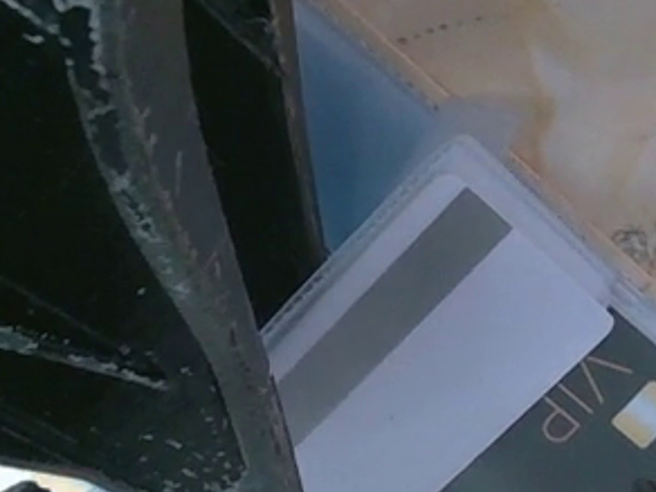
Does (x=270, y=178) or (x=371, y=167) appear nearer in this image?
(x=270, y=178)

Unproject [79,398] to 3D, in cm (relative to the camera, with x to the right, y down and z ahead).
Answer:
(-2.8, 1.8, 11.1)

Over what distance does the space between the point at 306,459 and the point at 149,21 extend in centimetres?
9.3

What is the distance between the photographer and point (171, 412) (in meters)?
0.111

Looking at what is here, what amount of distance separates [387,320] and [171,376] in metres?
0.043

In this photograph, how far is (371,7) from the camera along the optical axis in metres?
0.173

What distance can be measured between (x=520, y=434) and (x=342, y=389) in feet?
0.149

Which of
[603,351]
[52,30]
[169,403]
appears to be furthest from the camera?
[603,351]

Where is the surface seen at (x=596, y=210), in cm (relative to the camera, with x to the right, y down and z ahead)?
(4.9, -0.6, 17.7)

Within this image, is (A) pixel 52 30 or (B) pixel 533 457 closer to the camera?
(A) pixel 52 30

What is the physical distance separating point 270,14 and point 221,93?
12mm

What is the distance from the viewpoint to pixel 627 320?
0.557 ft

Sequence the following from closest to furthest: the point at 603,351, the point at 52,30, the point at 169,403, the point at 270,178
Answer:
1. the point at 52,30
2. the point at 169,403
3. the point at 270,178
4. the point at 603,351

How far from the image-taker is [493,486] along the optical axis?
6.96 inches

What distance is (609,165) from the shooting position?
17.6cm

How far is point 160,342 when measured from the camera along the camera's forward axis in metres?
0.103

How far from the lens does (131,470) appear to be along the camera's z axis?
4.73 inches

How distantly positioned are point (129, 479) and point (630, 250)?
103mm

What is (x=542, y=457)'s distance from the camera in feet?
0.575

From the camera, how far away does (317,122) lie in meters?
0.174

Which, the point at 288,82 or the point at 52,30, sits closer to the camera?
the point at 52,30

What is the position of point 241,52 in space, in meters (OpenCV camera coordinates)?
(-0.010, -0.023, 0.121)
